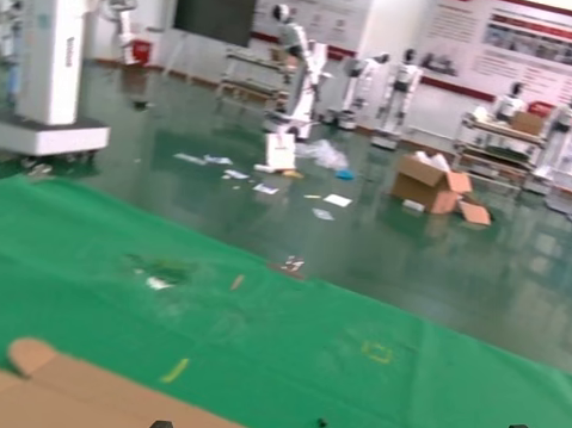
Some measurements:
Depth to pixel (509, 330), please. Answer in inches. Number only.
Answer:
107.5
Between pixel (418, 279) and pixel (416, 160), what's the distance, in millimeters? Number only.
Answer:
1435
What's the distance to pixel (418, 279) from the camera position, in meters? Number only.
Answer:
3.041
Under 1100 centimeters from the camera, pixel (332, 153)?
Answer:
yes
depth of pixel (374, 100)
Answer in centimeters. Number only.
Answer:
694.8
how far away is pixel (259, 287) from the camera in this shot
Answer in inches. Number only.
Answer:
28.7
